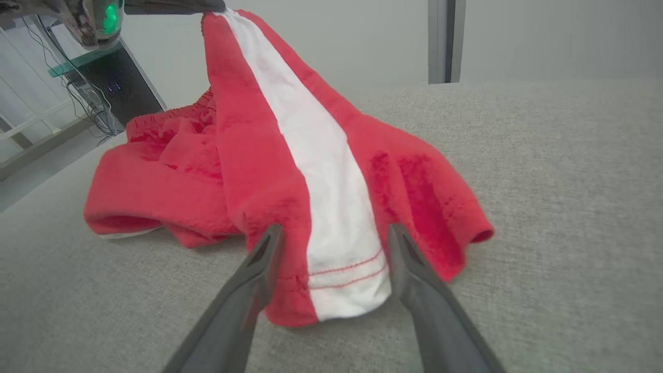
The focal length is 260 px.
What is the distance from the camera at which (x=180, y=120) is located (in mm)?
207

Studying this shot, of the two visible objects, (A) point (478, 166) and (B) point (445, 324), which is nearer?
(B) point (445, 324)

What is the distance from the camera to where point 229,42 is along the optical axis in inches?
8.33

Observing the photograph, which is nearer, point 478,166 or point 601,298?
point 601,298

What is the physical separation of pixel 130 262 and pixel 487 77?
2.128 feet

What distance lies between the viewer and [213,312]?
2.61 inches

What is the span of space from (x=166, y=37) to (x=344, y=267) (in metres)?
0.989

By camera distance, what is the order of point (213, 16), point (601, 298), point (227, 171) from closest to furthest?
point (601, 298), point (227, 171), point (213, 16)

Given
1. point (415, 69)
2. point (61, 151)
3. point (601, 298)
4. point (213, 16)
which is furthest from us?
point (61, 151)

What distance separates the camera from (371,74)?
612mm

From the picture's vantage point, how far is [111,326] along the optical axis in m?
0.137

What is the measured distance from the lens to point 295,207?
11.3cm

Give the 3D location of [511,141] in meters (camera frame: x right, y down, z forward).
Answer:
(0.115, -0.042, 0.161)

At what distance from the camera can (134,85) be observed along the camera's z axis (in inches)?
64.72

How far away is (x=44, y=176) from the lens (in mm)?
1644

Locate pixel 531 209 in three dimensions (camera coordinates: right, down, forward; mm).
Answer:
(95, 1, 120)

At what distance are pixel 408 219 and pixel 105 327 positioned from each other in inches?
6.77

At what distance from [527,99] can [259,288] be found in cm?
25.1

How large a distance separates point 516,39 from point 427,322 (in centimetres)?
60.7

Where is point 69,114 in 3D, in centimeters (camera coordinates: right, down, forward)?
(-223.8, -79.4, 208.5)

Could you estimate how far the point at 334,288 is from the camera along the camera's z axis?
95 millimetres

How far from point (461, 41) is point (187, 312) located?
0.625 meters

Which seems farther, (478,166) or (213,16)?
(213,16)
